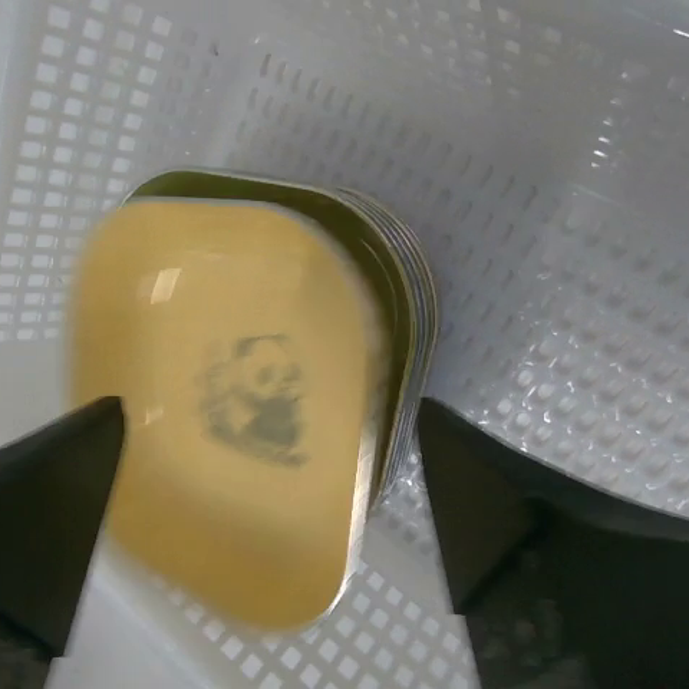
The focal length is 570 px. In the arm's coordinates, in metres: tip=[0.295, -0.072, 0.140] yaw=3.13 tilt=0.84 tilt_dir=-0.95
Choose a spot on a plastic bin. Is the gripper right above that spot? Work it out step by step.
Plastic bin: pixel (553, 139)
Spot straight below the gripper: (428, 332)
Gap right in the picture ≈ 0.044 m
Gap up in the picture ≈ 0.079 m
Picture right, in the arm's axes = (cos(yaw), sin(yaw)) = (cos(3.13), sin(3.13)) = (-1.000, 0.012)
Picture up, in the arm's axes = (-sin(yaw), cos(yaw)) = (-0.012, -1.000)
Move = gap right × picture right + gap up × picture up = 0.044 × (-1.000, 0.012) + 0.079 × (-0.012, -1.000) = (-0.045, -0.078) m
New position = tip + move = (0.295, -0.072) + (-0.045, -0.078) = (0.250, -0.150) m
Distance to move = √((-0.045)² + (-0.078)²) = 0.090 m
Lined up (within 0.02 m)? 0.090 ≥ 0.02, so no
